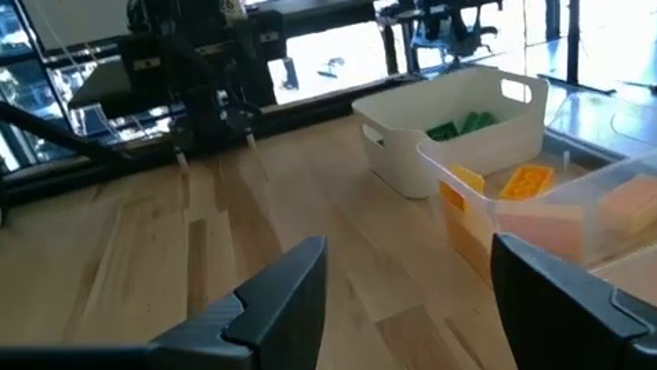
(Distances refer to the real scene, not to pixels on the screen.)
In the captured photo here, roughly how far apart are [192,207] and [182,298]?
180 millimetres

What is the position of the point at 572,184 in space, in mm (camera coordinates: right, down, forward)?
(160, 0, 278)

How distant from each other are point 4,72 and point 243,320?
3.729 m

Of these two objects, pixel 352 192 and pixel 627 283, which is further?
pixel 352 192

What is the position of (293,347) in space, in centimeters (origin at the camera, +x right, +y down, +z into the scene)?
(-0.6, 2.7, 7.6)

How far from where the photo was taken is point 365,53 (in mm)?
3100

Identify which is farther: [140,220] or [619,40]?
[619,40]

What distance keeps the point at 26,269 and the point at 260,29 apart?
1.214 ft

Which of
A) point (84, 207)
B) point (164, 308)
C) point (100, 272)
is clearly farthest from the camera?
point (84, 207)

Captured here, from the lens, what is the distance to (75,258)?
502 millimetres

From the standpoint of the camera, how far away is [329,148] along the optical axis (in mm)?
644

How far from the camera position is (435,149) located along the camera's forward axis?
41.3 cm

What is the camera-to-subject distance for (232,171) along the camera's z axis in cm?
63.4

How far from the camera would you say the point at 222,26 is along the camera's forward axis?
55.1 cm

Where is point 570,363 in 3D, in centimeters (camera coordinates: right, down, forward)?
(3.9, 2.9, 6.8)

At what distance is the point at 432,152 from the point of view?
408mm

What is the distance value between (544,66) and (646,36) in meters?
1.344

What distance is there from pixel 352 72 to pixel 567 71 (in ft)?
5.600

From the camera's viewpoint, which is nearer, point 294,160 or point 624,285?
point 624,285

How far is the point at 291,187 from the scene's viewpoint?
548 mm

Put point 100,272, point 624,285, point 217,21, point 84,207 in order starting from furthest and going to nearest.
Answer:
point 84,207
point 217,21
point 100,272
point 624,285

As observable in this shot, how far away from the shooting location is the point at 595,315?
0.062 metres

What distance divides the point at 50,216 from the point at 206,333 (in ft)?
2.160
